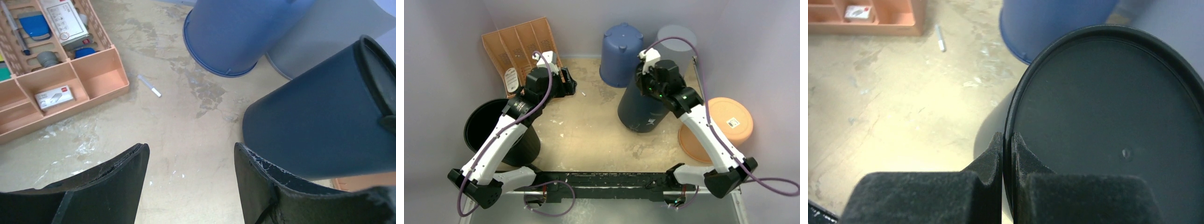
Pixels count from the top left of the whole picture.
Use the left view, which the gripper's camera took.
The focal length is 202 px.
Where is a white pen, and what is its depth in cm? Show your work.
Location: (149, 85)
Endpoints: (138, 74), (160, 96)
Size in the image = sqrt((160 - 138)^2 + (96 - 74)^2) = 31 px
True size ≈ 7.4 cm
Distance = focal length * true size / size in the image = 202 * 7.4 / 31 = 48.2 cm
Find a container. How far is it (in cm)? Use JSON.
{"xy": [317, 126], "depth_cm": 32.5}
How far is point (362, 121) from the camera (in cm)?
27.2
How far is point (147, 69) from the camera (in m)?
0.488
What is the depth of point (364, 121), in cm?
27.1
